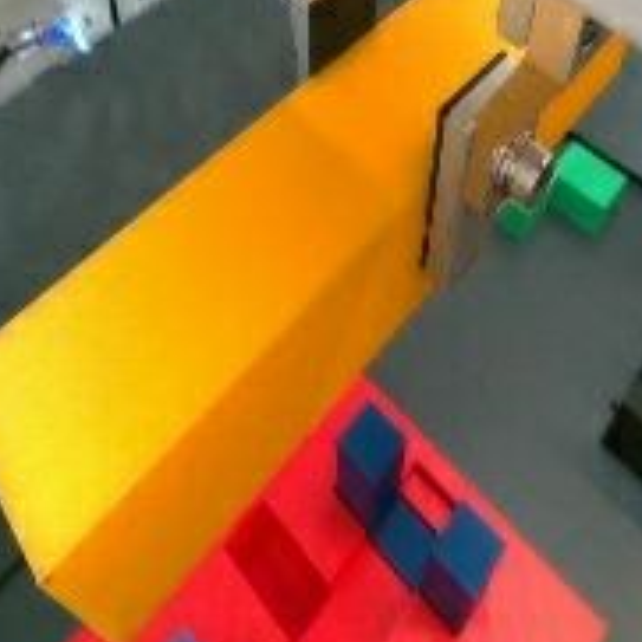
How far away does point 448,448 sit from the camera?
1.430 feet

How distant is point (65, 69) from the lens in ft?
1.372

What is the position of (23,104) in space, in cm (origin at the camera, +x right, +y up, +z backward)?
(-21.2, 11.6, -40.5)

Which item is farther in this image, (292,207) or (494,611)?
(494,611)

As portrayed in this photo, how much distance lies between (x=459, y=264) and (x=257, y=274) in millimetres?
53

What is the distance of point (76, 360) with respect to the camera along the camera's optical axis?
0.361ft

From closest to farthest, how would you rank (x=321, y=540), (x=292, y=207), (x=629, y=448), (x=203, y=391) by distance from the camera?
(x=203, y=391) < (x=292, y=207) < (x=321, y=540) < (x=629, y=448)

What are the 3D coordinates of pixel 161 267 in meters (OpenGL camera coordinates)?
(-0.034, 0.008, -0.119)

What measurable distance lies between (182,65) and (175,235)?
1.225 feet

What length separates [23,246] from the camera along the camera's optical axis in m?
0.406

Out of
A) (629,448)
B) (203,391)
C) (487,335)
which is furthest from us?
(487,335)

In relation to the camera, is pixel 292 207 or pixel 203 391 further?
pixel 292 207

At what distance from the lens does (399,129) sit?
0.138m

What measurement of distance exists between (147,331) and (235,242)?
2.4 centimetres

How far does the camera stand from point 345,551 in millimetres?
351

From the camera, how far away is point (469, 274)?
514 mm

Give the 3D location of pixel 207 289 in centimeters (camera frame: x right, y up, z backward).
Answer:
(-2.3, 0.5, -11.7)

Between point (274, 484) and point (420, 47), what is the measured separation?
267 mm

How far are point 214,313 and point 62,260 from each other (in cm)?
34.9

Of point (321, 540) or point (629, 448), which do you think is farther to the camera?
point (629, 448)

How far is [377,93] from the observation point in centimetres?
14.4

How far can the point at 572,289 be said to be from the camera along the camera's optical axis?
50.0 centimetres

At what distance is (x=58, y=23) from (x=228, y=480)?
2.054ft
